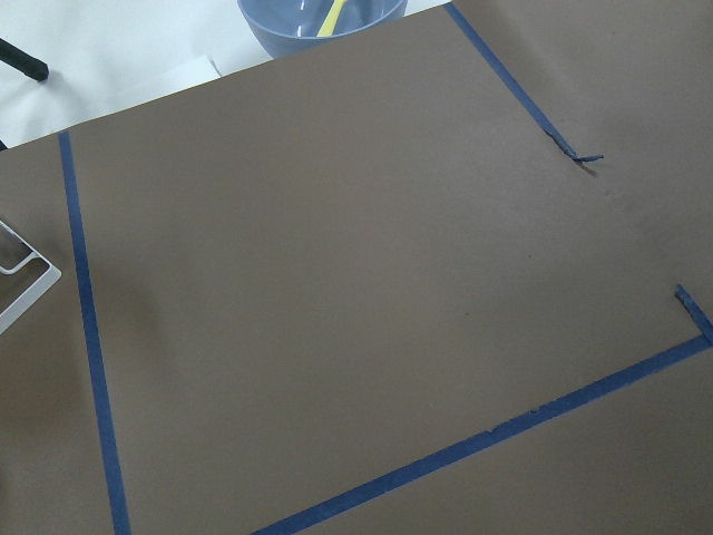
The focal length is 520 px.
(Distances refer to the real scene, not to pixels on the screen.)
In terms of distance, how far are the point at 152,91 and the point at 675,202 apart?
0.586 meters

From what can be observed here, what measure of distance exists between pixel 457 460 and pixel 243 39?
0.587 m

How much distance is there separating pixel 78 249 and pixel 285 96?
22.6cm

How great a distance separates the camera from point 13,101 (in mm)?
663

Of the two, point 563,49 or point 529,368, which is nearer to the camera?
point 529,368

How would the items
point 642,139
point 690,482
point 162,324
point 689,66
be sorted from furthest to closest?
point 689,66, point 642,139, point 162,324, point 690,482

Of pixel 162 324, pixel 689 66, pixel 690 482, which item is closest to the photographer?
pixel 690 482

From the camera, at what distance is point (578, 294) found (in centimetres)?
37.0

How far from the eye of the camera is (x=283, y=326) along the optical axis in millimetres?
376

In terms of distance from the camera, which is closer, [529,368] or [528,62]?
[529,368]

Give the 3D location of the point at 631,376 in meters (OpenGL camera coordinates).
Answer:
(0.180, -0.070, -0.340)

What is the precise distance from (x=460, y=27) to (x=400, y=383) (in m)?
0.364

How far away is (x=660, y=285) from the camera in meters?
0.368

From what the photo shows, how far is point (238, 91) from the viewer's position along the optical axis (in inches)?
19.39

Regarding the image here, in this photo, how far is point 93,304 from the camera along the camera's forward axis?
0.397 m

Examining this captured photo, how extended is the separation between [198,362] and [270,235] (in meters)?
0.113

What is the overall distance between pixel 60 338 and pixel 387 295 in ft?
0.803

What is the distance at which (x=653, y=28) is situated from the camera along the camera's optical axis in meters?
0.492

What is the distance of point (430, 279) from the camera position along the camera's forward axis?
0.385 meters

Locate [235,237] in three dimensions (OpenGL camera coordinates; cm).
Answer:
(-9.7, 2.6, -41.6)

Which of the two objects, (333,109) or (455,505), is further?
(333,109)

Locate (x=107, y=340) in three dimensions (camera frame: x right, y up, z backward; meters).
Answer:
(-0.184, -0.052, -0.382)

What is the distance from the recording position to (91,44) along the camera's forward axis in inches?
27.63
